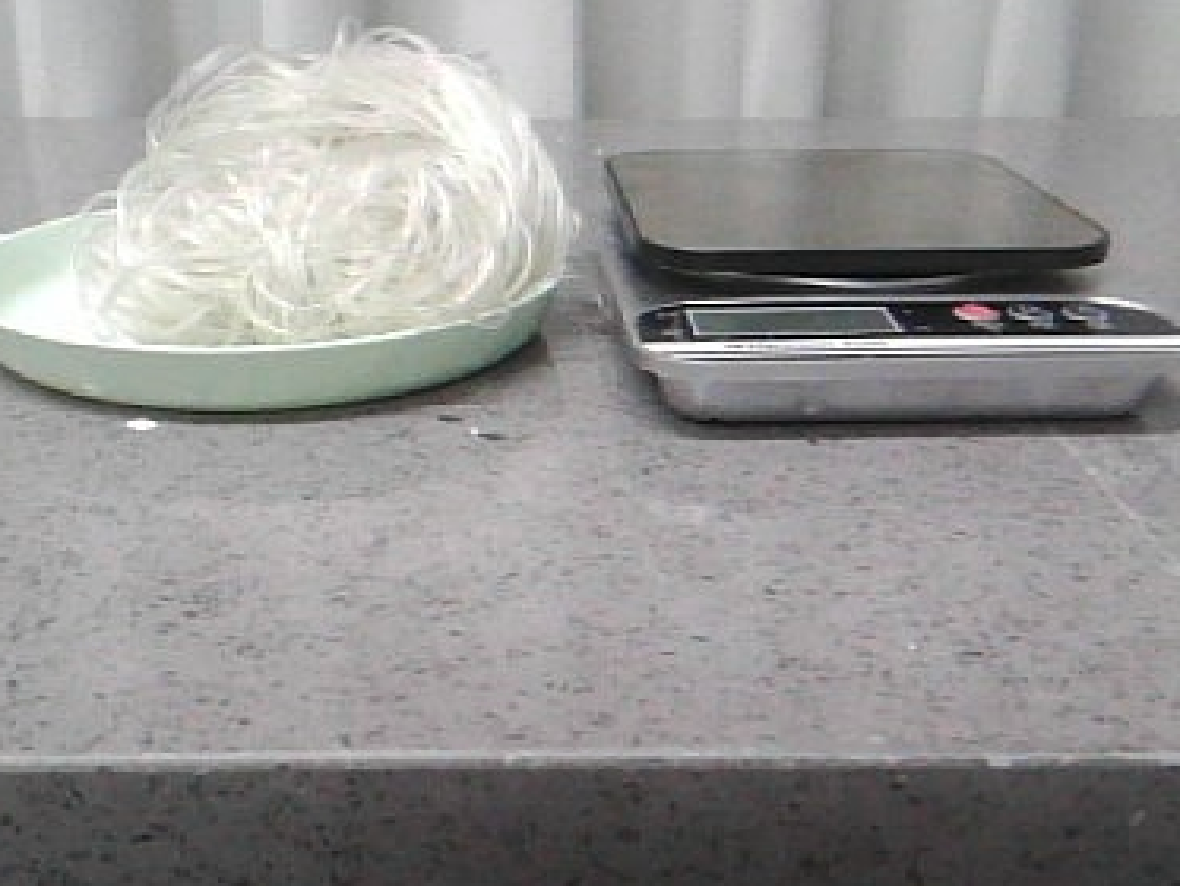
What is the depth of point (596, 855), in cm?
26.6
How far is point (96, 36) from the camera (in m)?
0.838
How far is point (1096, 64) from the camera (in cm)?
90.8
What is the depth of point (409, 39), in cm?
90.7
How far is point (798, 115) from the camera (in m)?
0.847
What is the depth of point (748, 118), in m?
0.848
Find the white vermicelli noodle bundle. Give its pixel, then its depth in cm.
(362, 181), 41.4 cm
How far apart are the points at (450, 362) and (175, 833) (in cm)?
19.0
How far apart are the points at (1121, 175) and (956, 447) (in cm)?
61.9
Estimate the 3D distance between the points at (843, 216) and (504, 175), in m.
0.498
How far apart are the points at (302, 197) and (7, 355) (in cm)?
8.9
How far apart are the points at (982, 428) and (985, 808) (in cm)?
15.7
